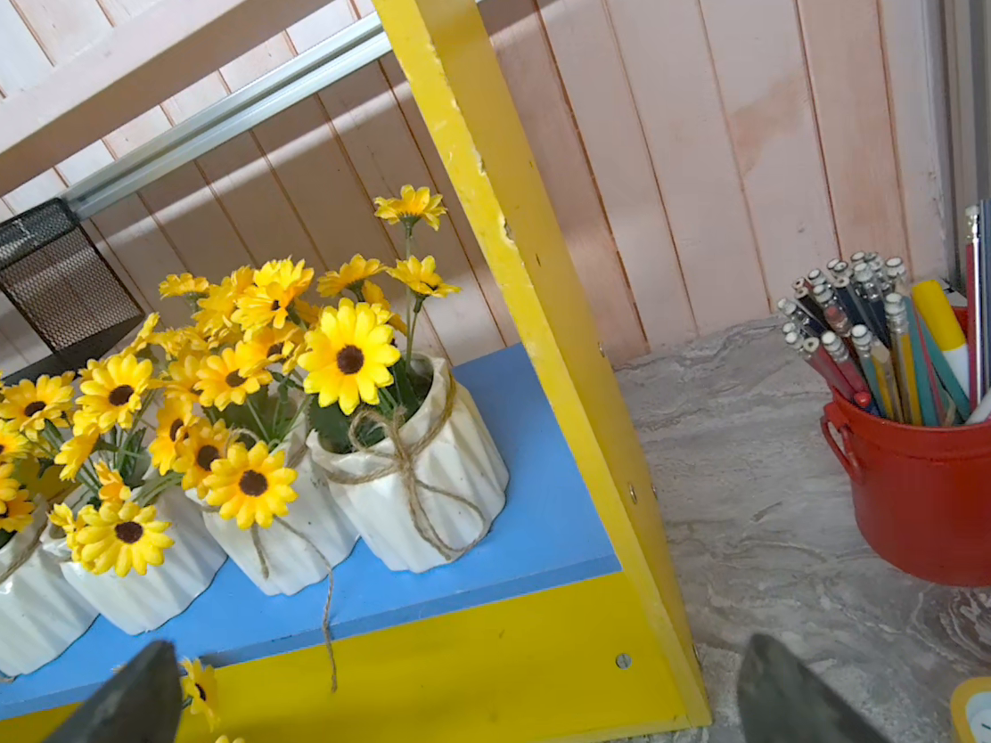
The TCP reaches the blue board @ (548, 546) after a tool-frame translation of 4.1 cm right, 13.8 cm down and 16.5 cm forward.
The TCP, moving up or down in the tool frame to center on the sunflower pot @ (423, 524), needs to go 12.7 cm down.
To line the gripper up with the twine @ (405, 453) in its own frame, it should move 3.0 cm left and 8.9 cm down.
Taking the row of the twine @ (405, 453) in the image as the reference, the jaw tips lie below it.
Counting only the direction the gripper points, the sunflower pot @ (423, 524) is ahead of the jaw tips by 16.7 cm.
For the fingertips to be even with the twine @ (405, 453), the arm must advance 17.1 cm.
